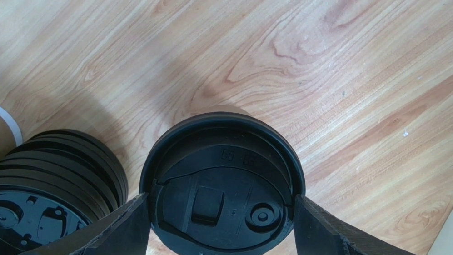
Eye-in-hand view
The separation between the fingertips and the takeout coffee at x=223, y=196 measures 0.005 meters.
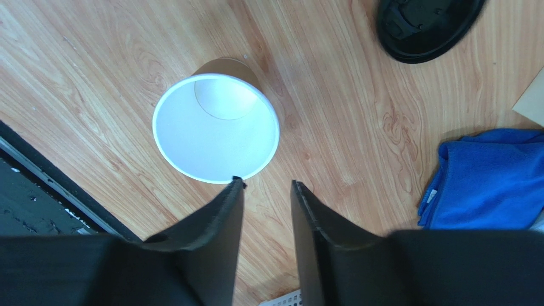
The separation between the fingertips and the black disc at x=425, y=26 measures 0.216 meters.
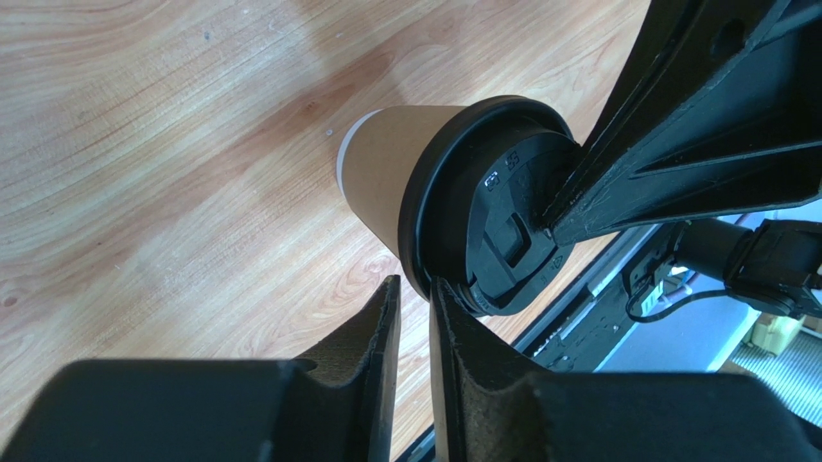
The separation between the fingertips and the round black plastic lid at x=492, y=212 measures 0.038 meters.
